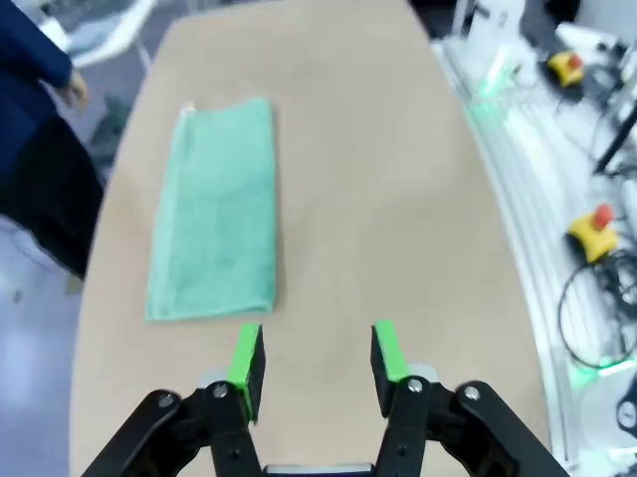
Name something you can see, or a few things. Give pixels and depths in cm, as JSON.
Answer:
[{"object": "towel", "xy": [214, 209], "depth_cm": 48.7}]

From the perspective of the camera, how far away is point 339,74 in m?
0.596

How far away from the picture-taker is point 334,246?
450 millimetres

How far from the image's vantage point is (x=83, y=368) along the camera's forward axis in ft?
1.296

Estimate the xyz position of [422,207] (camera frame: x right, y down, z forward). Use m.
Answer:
(0.140, -0.051, 0.465)

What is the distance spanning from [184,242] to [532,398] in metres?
0.483

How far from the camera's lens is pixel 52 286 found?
146.0 centimetres

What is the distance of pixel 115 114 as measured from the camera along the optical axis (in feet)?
3.969

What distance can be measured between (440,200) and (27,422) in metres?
1.902

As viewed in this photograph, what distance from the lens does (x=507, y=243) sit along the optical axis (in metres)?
0.432

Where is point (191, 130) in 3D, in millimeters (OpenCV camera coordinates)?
(-211, -194, 564)

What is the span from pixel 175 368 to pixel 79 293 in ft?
4.617

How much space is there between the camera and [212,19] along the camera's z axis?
743 mm

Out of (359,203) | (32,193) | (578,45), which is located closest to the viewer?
(359,203)

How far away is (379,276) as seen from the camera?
0.427 m

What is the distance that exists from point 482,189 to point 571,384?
1.171ft

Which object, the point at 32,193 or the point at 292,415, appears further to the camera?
the point at 32,193

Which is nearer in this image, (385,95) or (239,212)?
(239,212)
